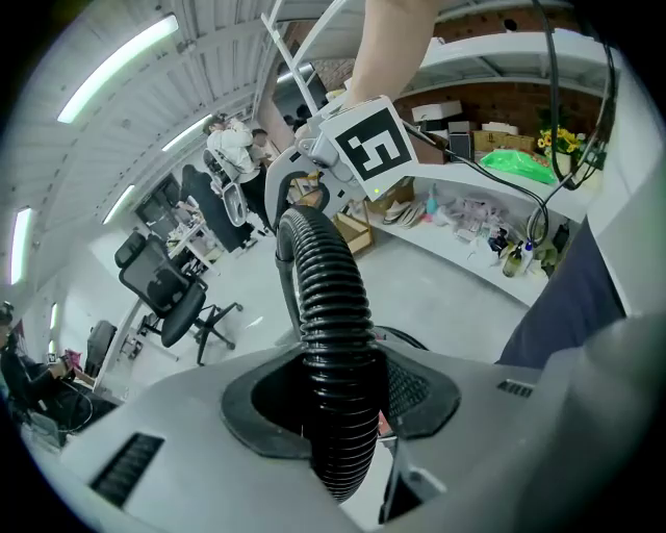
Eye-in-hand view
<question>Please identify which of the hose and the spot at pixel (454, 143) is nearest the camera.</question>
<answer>the hose</answer>
